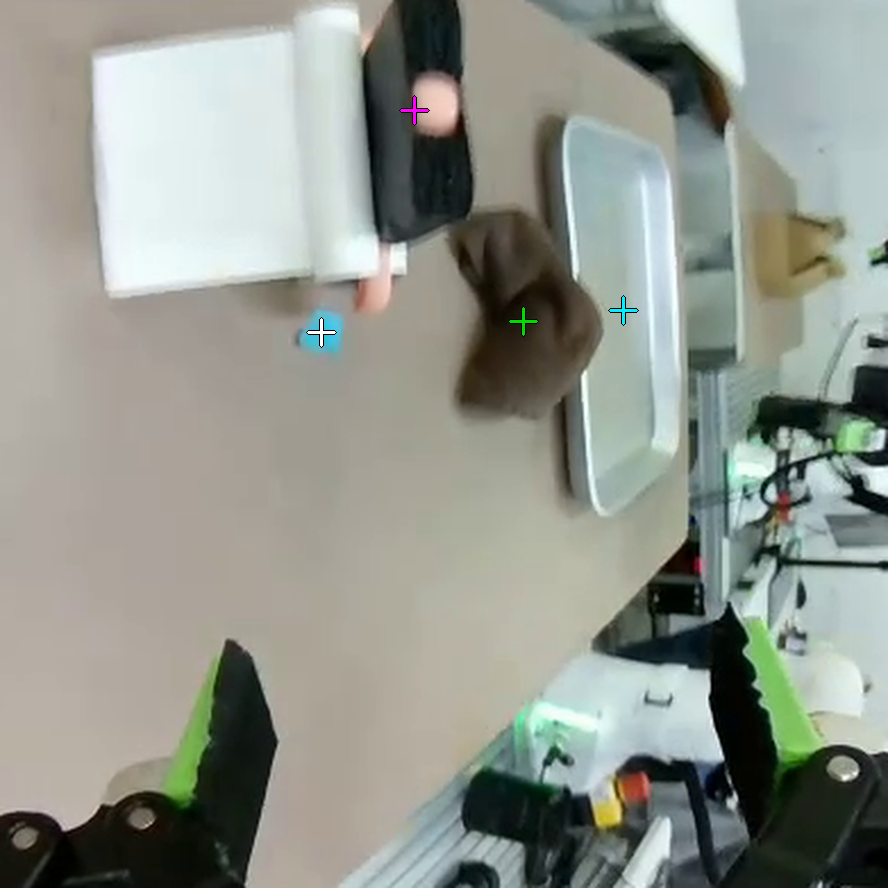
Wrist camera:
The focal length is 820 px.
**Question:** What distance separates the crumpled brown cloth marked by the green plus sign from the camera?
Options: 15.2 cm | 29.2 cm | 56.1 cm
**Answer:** 56.1 cm

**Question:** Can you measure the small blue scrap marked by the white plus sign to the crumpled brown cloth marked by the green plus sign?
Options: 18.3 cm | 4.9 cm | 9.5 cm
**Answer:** 18.3 cm

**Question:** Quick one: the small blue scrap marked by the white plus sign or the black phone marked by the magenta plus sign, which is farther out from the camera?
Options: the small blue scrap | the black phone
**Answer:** the small blue scrap

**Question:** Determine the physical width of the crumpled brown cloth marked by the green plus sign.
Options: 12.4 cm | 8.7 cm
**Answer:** 8.7 cm

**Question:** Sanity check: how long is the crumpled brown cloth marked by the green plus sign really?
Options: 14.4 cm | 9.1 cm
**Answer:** 14.4 cm

